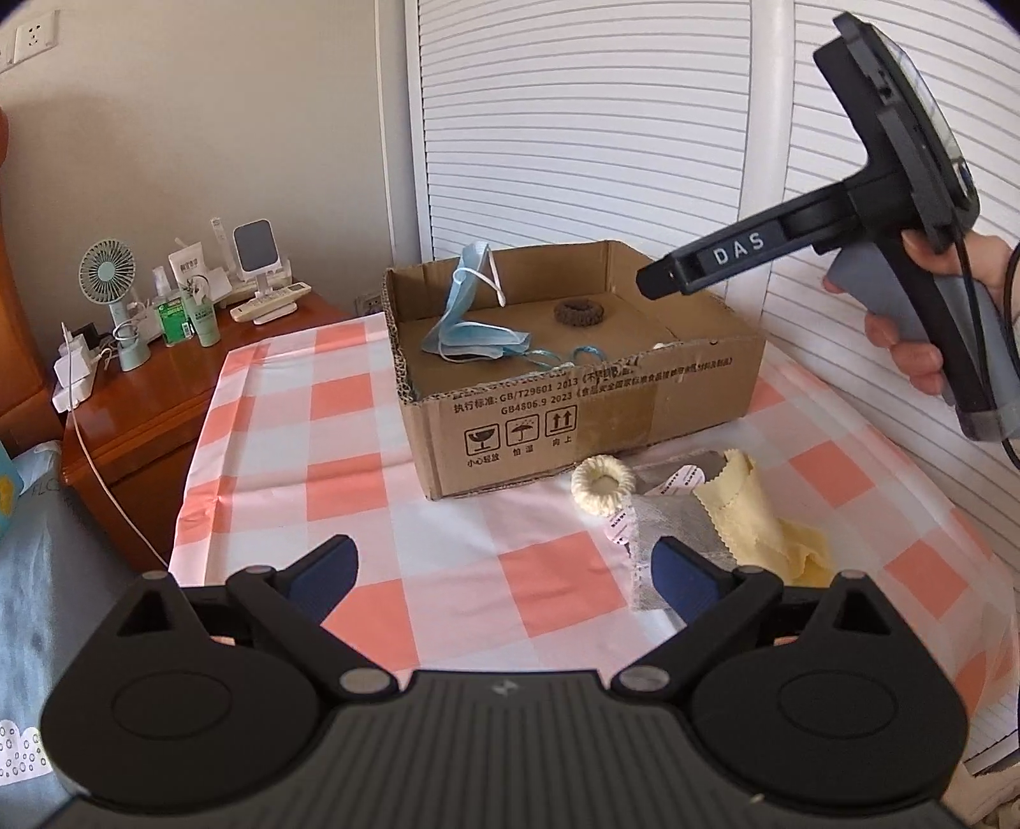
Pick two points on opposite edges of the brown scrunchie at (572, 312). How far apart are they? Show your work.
True span ≈ 4.8 cm
Edge pixels: (554, 312), (604, 312)
Apparent span = 604 - 554 = 50 px
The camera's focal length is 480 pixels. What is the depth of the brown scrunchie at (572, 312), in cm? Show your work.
Distance = focal length * true span / apparent span = 480 * 4.8 / 50 = 46.1 cm
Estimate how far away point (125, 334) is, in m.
0.557
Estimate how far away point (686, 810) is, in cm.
3.5
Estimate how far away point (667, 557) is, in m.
0.120
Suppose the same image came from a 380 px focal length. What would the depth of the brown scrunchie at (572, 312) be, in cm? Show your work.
Distance = focal length * true span / apparent span = 380 * 4.8 / 50 = 36.5 cm
